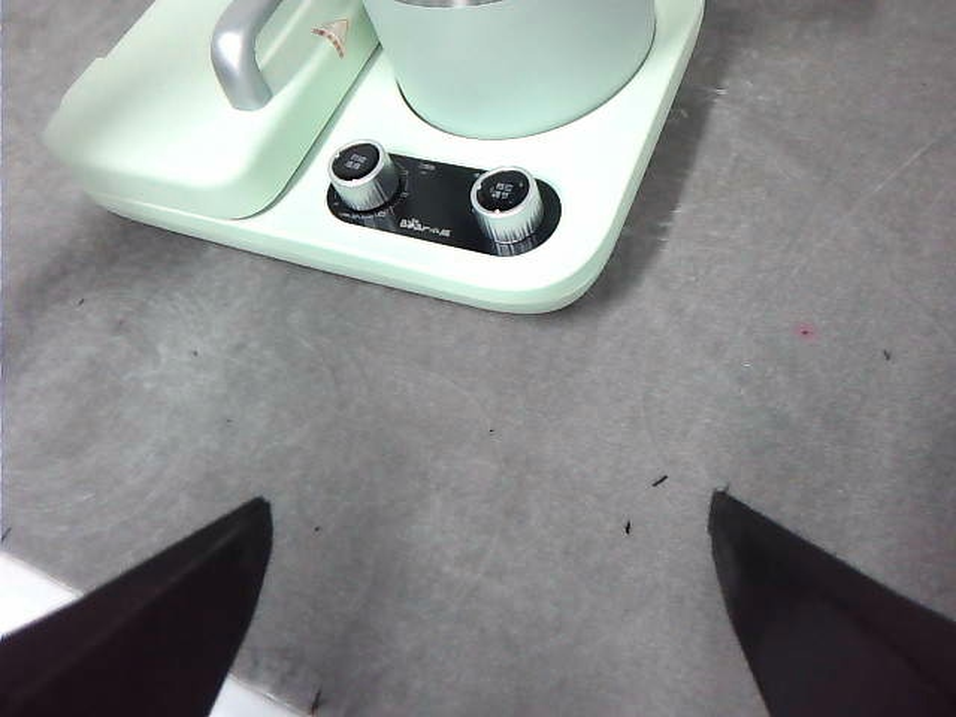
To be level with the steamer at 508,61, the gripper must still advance 25 cm.
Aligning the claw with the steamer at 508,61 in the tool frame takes 1 cm to the right and 9 cm up.
